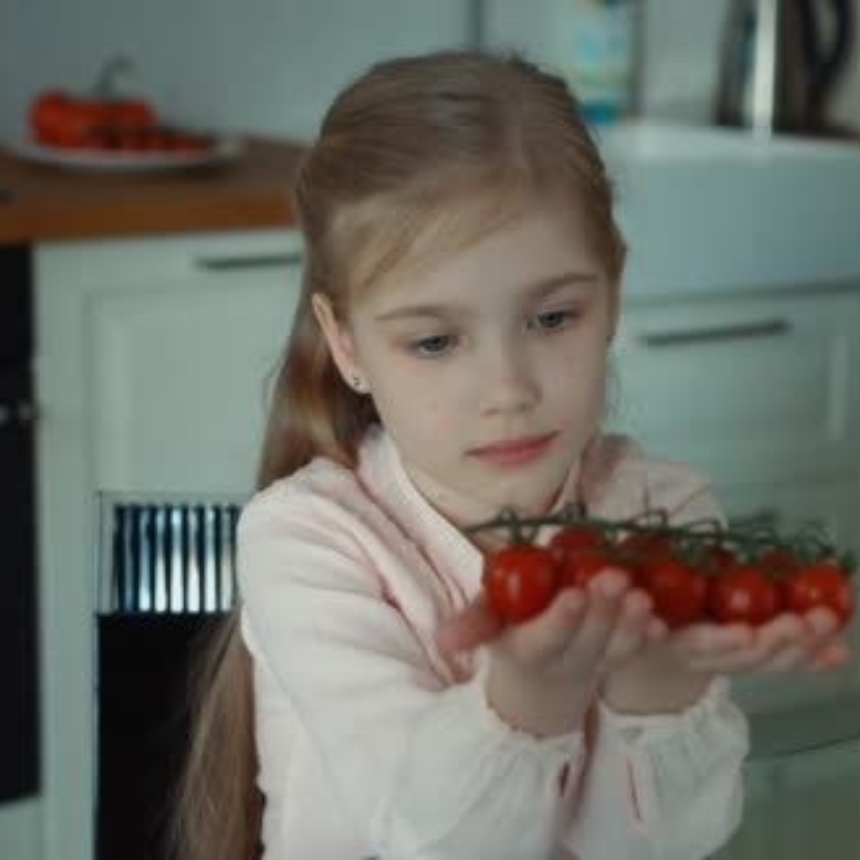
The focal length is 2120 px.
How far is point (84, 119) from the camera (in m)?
2.521
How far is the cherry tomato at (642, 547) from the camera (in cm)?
87.4
